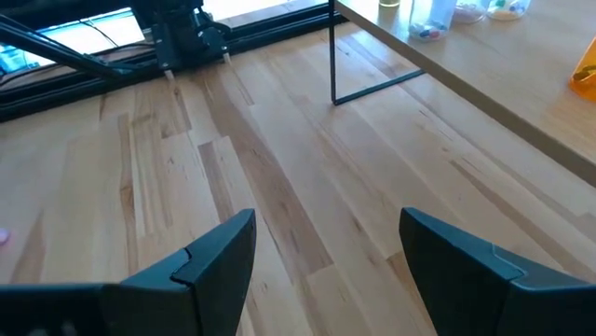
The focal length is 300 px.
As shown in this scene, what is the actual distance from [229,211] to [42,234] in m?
0.212

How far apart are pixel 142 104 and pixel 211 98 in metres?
0.118

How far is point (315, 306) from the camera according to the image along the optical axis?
0.261 metres

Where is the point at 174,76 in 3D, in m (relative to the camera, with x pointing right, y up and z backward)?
(-0.233, 0.165, -0.541)

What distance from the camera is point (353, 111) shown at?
43.5 centimetres

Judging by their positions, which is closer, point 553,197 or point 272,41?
point 553,197

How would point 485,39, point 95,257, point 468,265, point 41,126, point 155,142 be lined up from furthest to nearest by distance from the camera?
point 41,126 → point 155,142 → point 95,257 → point 485,39 → point 468,265

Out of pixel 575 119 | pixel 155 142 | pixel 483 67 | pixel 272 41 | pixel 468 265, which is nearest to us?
pixel 468 265

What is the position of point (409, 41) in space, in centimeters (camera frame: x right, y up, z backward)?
(9.1, 10.9, -26.0)

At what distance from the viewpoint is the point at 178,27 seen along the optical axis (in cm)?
51.6

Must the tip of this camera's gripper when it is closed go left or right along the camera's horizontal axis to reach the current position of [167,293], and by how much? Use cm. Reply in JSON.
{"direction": "left", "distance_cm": 3.3}

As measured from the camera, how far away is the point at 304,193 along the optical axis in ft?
1.130

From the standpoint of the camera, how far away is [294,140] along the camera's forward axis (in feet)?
1.327

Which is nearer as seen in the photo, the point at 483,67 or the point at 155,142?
the point at 483,67

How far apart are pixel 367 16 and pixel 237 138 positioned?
0.735 ft

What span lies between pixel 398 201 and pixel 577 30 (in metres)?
0.214

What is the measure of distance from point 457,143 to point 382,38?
17.6 centimetres

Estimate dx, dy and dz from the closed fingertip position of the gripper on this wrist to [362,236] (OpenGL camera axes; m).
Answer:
(0.049, -0.050, -0.194)

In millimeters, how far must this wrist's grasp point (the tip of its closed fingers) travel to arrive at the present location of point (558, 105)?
182

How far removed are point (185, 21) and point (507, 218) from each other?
0.554 meters

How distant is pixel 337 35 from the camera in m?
0.596

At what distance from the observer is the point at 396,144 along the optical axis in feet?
1.262

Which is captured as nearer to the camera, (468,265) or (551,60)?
(468,265)

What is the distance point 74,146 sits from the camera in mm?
434

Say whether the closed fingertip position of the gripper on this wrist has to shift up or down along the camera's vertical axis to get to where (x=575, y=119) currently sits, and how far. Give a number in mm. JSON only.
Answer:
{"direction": "up", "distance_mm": 47}

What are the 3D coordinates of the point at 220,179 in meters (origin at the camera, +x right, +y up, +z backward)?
(-0.102, -0.014, -0.368)

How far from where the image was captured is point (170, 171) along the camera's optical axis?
0.384 meters
